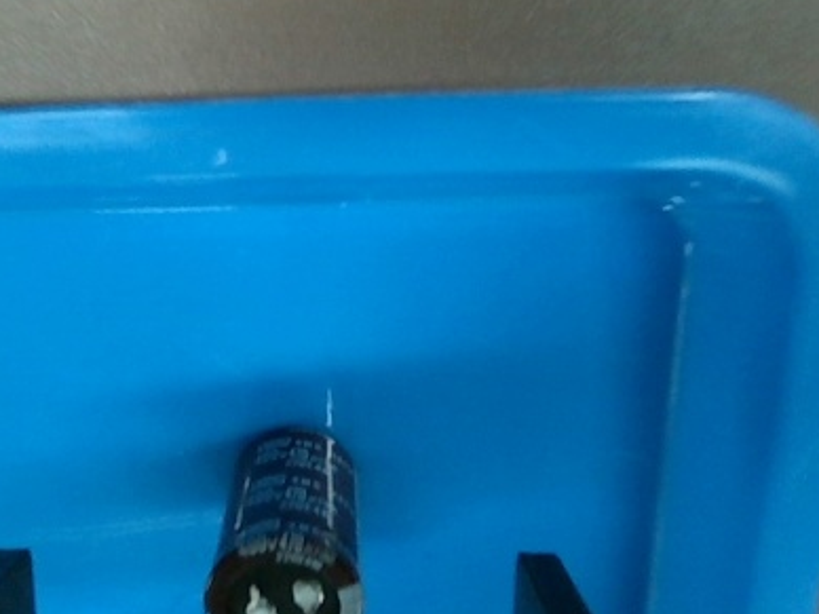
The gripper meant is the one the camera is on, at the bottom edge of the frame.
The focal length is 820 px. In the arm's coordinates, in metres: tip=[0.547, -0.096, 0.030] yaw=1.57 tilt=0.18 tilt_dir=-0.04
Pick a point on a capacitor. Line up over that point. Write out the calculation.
Capacitor: at (290, 517)
Where the gripper would land: (274, 598)
Error right in the picture ≈ 0.004 m
Error up in the picture ≈ 0.018 m
Picture right, in the arm's axes = (cos(yaw), sin(yaw)) = (cos(1.57), sin(1.57)) = (0.001, 1.000)
Picture up, in the arm's axes = (-sin(yaw), cos(yaw)) = (-1.000, 0.001)
Move = error right × picture right + error up × picture up = 0.004 × (0.001, 1.000) + 0.018 × (-1.000, 0.001) = (-0.018, 0.004) m
Goal = tip + move = (0.547, -0.096) + (-0.018, 0.004) = (0.529, -0.092) m
Distance to move = √((-0.018)² + 0.004²) = 0.018 m
Lined up before the move (within 0.02 m)? 0.018 < 0.02, so yes
